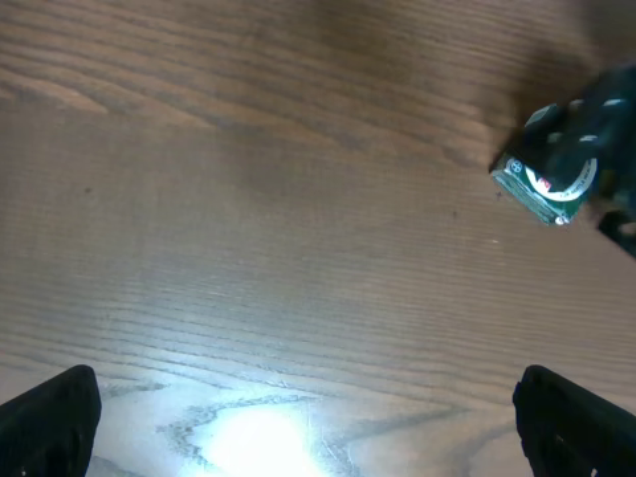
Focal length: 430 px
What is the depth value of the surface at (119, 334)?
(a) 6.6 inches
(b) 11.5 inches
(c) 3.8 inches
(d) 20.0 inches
(b) 11.5 inches
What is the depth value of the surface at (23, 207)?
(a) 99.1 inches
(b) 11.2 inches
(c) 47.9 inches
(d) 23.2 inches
(b) 11.2 inches
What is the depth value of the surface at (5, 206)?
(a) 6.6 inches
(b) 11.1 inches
(b) 11.1 inches
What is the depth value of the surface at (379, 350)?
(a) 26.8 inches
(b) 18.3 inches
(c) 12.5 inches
(c) 12.5 inches
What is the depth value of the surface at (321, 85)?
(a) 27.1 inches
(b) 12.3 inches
(b) 12.3 inches
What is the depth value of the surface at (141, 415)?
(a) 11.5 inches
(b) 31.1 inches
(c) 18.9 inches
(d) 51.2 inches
(a) 11.5 inches
